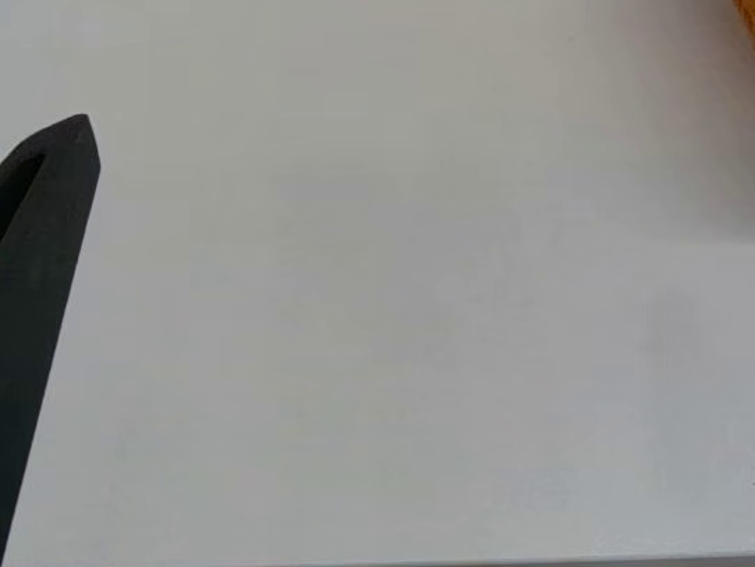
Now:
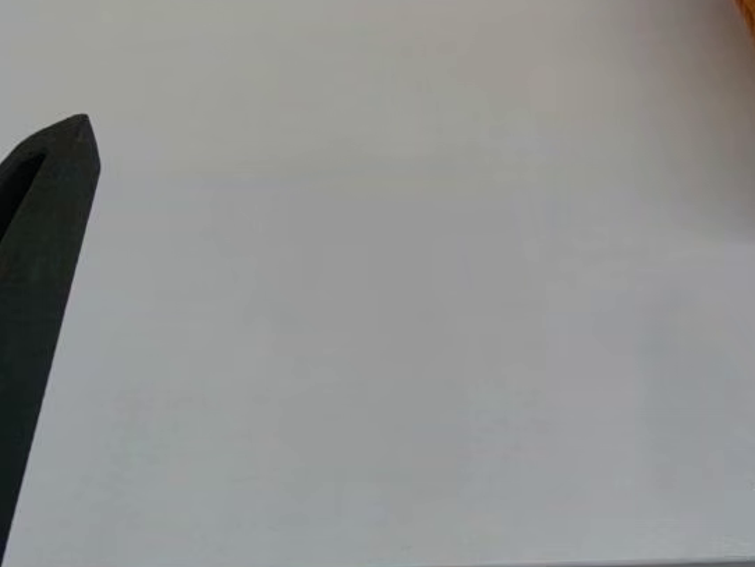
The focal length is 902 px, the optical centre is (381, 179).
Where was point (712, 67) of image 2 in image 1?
[710, 68]
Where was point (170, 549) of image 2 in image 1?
[171, 546]
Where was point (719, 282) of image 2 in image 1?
[717, 281]
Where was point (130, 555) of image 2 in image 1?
[130, 551]
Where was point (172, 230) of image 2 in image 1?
[172, 230]
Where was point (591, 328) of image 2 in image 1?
[589, 326]
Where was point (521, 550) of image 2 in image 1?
[520, 547]
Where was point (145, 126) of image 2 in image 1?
[146, 126]
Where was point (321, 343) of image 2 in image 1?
[320, 341]
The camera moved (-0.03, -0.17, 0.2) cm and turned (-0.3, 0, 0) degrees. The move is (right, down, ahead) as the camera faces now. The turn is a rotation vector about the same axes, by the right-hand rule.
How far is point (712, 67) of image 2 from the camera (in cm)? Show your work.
In image 1: (710, 68)
Lens distortion: small
With the camera's turn undone = (710, 68) rotated by (0.3, 0, 0) degrees = (710, 63)
Disparity in y = 63 - 67 = -4 px, too small to triangulate
Depth by eye ~ 42.8 cm
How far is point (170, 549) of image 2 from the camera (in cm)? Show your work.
In image 1: (171, 546)
Lens distortion: small
With the camera's turn undone = (171, 546) rotated by (0.3, 0, 0) degrees = (171, 541)
Disparity in y = 541 - 549 = -8 px, too small to triangulate
Depth by eye ~ 27.7 cm
